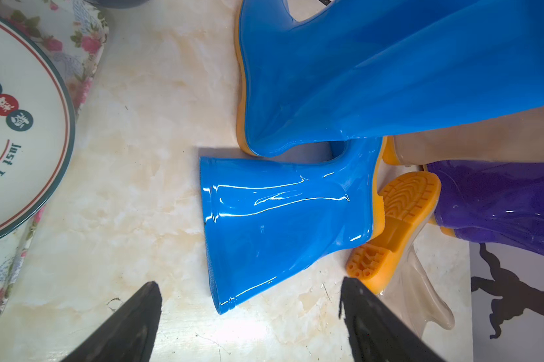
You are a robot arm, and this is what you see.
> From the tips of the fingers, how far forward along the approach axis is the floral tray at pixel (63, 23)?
19.7 centimetres.
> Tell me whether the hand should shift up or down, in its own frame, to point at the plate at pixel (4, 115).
Up.
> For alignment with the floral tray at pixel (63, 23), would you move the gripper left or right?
Left.
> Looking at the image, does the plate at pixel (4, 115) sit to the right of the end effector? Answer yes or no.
No.
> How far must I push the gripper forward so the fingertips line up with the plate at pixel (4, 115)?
12.9 centimetres.
